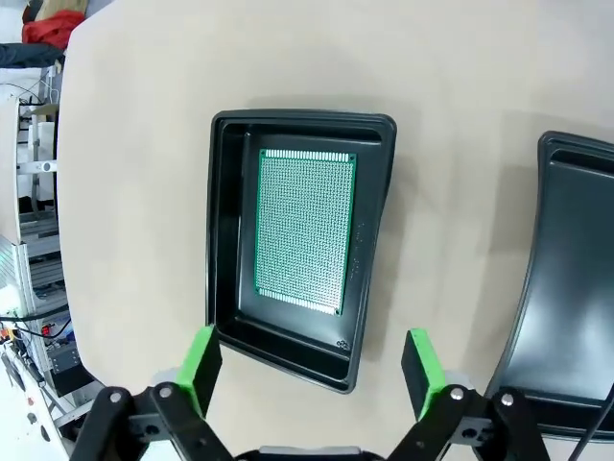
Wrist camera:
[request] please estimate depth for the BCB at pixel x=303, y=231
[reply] 25.9cm
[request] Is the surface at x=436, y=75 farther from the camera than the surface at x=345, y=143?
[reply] No
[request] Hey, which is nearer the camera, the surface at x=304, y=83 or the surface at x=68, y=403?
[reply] The surface at x=304, y=83
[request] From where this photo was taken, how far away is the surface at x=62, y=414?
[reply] 134.3cm
